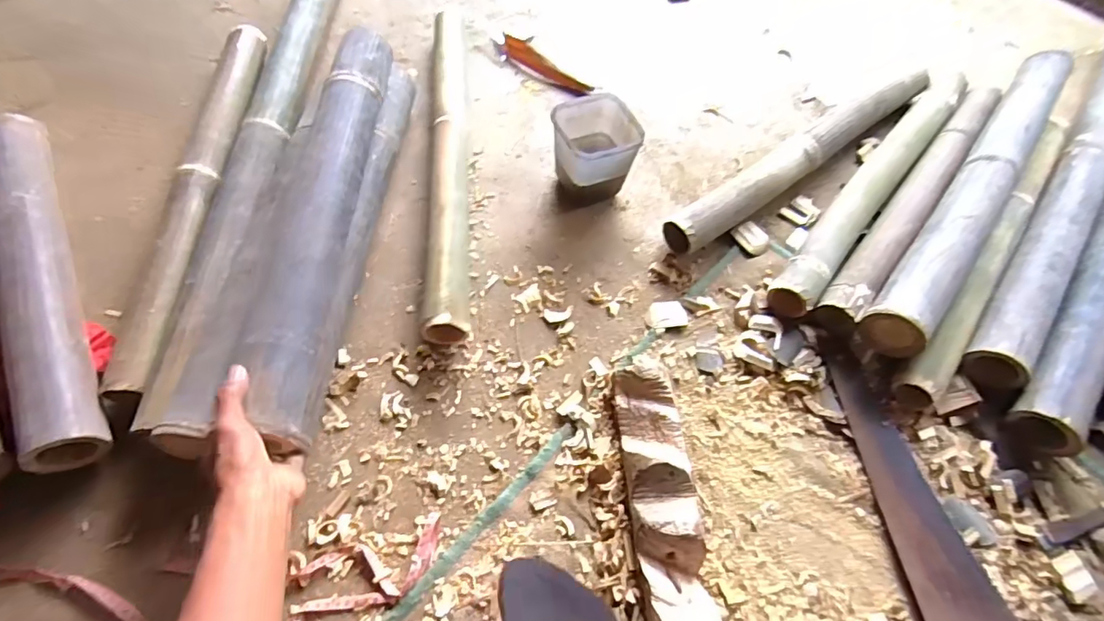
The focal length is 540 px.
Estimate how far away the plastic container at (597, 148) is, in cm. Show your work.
Edges: (597, 93), (597, 202)
Real span ≈ 16.8 cm
Span in pixels = 202 − 93 = 109 px
Depth = focal length × real span ÷ span in pixels = 540 × 16.8 ÷ 109 = 83.2 cm
